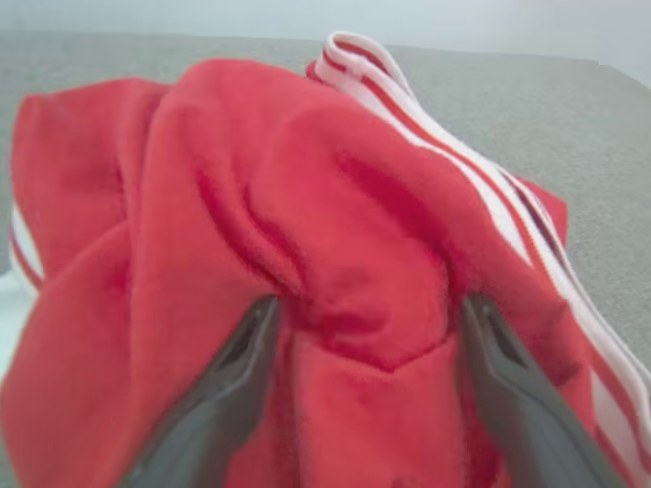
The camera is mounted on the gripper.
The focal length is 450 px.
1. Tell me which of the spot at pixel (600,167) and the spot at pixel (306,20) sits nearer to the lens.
the spot at pixel (600,167)
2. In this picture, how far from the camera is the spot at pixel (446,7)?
54.9 centimeters
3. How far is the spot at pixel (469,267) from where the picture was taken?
10.7 centimeters
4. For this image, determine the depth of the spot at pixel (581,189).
26.9 centimeters
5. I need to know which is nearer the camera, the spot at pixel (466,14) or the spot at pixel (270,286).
the spot at pixel (270,286)
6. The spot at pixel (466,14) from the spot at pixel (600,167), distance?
35.7 centimeters
